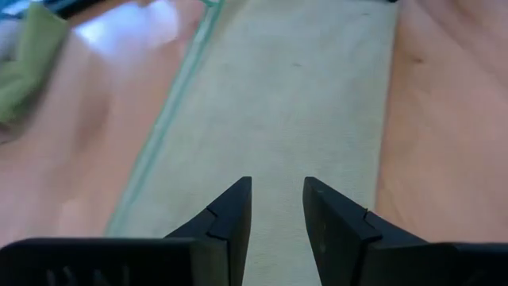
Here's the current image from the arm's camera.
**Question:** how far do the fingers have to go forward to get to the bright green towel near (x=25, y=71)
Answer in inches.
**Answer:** 10.0 inches in the pointing direction.

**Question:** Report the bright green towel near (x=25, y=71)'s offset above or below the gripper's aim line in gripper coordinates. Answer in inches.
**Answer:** Shift 1.3 inches up.

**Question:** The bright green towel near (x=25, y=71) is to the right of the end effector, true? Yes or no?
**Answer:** no

